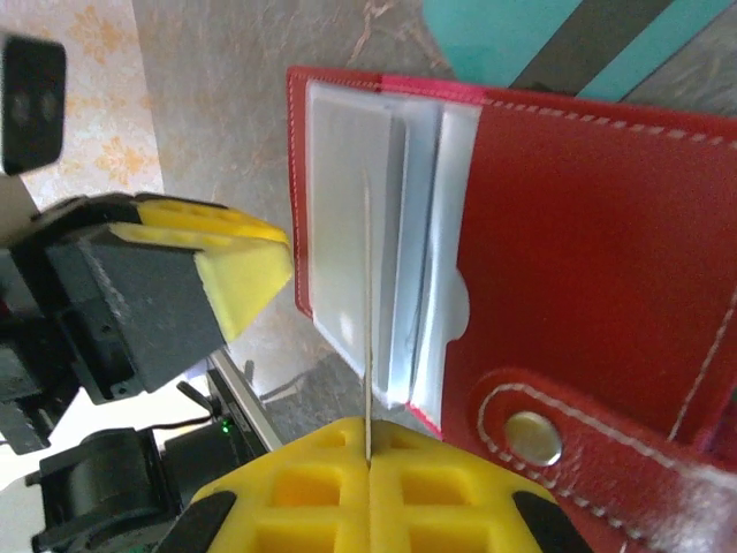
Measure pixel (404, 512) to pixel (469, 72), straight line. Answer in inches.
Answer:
About 3.6 inches
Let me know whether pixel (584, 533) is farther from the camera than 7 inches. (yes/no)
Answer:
No
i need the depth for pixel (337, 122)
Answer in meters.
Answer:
About 0.139 meters
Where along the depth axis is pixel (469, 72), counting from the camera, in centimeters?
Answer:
About 10.4 centimeters
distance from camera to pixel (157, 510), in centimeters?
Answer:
About 33.2 centimeters
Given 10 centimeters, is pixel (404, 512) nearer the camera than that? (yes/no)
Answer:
Yes
